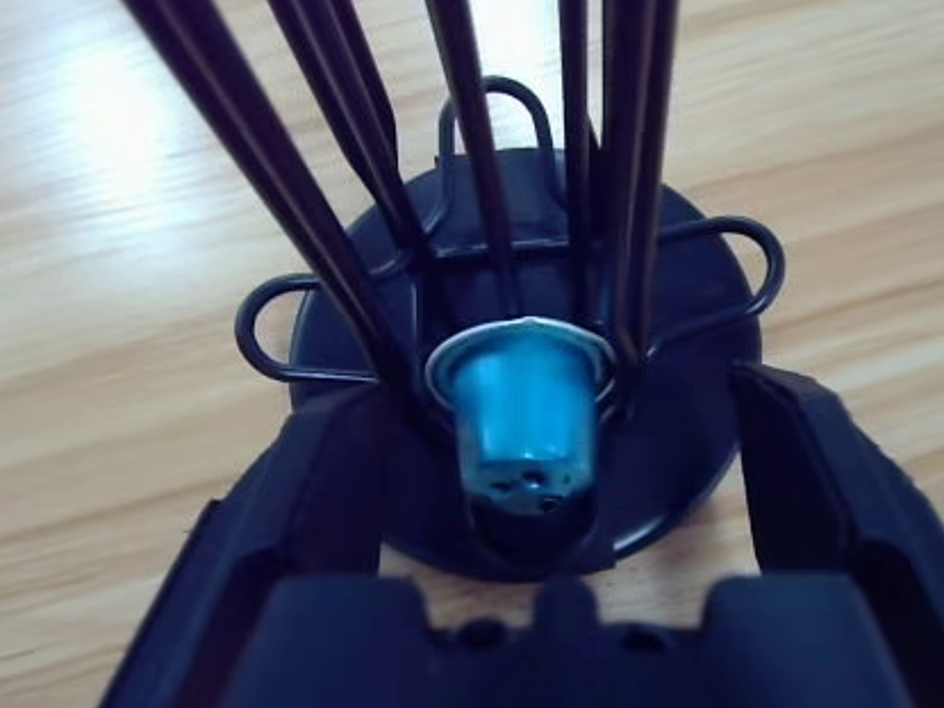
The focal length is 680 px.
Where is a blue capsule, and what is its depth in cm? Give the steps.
Pixel: (526, 422)
Edges: (517, 319), (517, 515)
Span in pixels = 515 - 319 = 196 px
Real span: about 3.6 cm
Depth = focal length * real span / span in pixels = 680 * 3.6 / 196 = 12.5 cm
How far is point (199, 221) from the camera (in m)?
0.185
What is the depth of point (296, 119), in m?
0.196
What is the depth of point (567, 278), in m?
0.153
